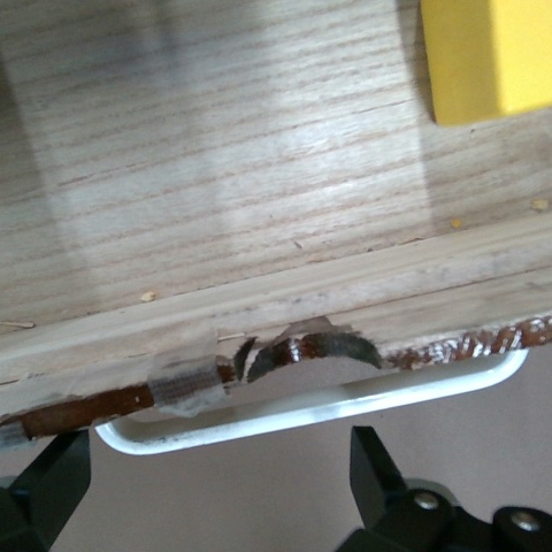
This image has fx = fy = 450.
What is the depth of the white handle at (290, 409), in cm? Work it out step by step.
Actual size: about 15.8 cm
Edges: (105, 441), (514, 372)
Size in pixels = sqrt((514 - 105)^2 + (441 - 372)^2) = 415 px
Distance = focal length * actual size / size in pixels = 450 * 15.8 / 415 = 17.1 cm
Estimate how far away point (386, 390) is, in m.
0.17
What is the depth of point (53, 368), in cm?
15.2
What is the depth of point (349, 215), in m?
0.18
